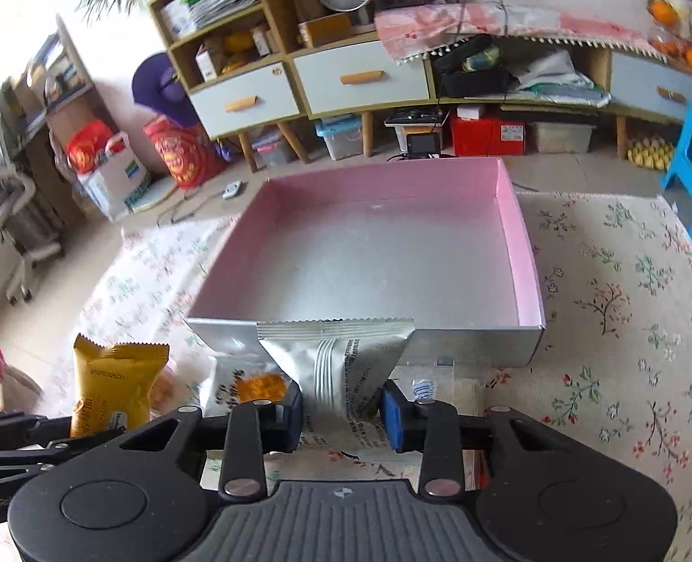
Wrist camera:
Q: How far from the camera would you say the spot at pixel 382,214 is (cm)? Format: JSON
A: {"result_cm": 33.6}
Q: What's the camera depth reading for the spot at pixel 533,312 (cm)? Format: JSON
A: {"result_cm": 18.6}
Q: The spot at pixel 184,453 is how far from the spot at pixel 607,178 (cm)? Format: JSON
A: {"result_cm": 113.5}
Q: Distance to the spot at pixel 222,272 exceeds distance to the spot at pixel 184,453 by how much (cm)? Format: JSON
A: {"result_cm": 22.6}
